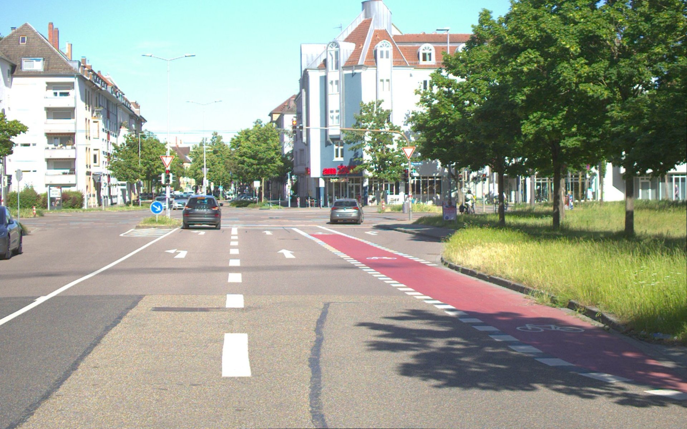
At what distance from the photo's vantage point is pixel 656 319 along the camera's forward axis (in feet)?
45.5

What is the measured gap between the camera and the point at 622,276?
16.6 meters

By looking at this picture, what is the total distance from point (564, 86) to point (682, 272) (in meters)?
21.3

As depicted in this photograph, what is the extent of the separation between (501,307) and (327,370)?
22.2ft

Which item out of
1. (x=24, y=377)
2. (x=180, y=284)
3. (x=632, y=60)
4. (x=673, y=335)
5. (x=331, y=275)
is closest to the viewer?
(x=24, y=377)

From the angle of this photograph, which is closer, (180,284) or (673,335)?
(673,335)

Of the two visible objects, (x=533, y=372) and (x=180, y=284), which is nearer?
(x=533, y=372)

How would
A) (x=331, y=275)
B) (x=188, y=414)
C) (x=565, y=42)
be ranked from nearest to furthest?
(x=188, y=414) → (x=331, y=275) → (x=565, y=42)

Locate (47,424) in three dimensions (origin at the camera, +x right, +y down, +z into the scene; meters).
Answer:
(-1.98, 1.44, 8.28)

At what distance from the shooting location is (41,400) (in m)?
9.33

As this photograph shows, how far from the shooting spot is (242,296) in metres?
18.8

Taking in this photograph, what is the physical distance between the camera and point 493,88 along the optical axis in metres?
44.6

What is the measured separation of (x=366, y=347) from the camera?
41.2 feet

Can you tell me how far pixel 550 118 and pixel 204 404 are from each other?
2858 centimetres

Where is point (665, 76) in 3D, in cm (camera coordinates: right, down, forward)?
(910, -373, 3439)

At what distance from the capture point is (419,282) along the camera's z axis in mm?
22759

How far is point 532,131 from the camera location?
4318 cm

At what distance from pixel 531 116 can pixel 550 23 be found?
6.59 m

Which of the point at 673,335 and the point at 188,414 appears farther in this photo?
the point at 673,335

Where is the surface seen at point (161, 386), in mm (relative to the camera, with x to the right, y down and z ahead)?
(-1462, 1426, 9947)

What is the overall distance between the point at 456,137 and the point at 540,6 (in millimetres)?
17145

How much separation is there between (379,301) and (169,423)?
1017cm

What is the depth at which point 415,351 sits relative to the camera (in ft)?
40.6
